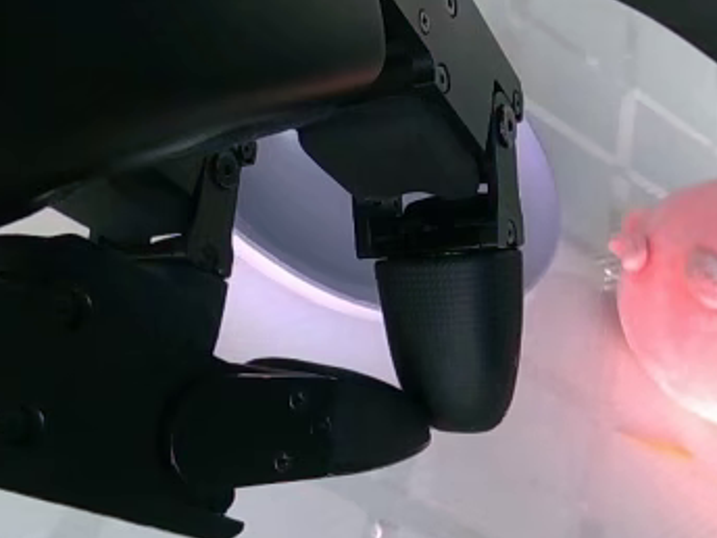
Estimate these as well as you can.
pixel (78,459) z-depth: 9.1 centimeters.
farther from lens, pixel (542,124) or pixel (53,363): Pixel (542,124).
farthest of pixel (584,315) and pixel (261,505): Pixel (584,315).
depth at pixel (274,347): 29.2 centimeters.
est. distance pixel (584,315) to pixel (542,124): 12.9 centimeters.
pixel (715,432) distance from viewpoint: 39.2 centimeters.
